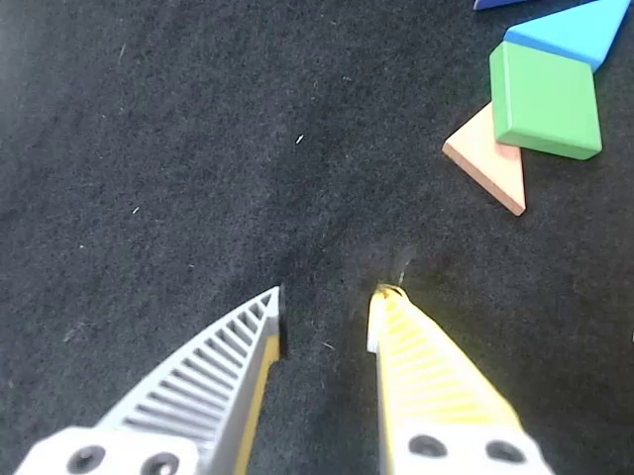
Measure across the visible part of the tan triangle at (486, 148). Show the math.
Physical size ≈ 2.9 cm
Opposite edges: (465, 124), (524, 193)
Size in pixels = √((524 - 465)² + (193 - 124)²) = 91 px
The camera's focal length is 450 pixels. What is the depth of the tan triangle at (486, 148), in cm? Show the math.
Distance = focal length × physical size / size in pixels = 450 × 2.9 / 91 = 14.3 cm
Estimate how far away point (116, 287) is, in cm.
16.0
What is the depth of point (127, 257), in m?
0.162
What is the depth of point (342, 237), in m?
0.155
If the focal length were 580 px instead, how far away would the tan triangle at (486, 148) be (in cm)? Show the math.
Distance = focal length × physical size / size in pixels = 580 × 2.9 / 91 = 18.5 cm
